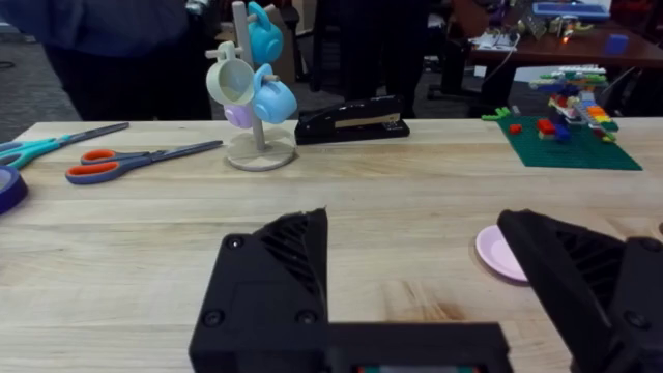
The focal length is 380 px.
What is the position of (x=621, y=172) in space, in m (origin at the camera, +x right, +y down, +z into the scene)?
(0.408, -0.025, 0.525)

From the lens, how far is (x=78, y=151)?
0.570m

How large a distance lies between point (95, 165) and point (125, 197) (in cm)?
7.9

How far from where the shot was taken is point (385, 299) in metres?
0.354

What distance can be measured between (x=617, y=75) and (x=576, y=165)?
6.359ft

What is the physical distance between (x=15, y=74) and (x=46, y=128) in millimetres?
2871

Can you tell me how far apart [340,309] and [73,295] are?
9.98 inches

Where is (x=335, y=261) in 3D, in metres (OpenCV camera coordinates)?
(0.007, 0.074, 0.393)

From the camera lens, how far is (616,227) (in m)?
0.435

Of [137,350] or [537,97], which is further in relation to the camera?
[537,97]

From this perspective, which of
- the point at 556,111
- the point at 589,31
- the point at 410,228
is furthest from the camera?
the point at 589,31

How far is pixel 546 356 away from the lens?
30.9cm

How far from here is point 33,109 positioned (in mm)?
2252

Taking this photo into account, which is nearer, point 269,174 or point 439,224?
point 439,224

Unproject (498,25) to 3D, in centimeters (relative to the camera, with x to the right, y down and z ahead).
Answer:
(67.1, -65.0, 148.7)

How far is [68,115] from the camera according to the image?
7.173 ft

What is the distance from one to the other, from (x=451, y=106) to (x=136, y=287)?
2557mm

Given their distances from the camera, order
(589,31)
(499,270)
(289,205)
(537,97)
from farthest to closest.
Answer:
(537,97) → (589,31) → (289,205) → (499,270)

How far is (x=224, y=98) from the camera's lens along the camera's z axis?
457 mm

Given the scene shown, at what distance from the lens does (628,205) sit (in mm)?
468

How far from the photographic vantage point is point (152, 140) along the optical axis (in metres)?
0.596

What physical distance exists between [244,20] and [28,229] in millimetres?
351
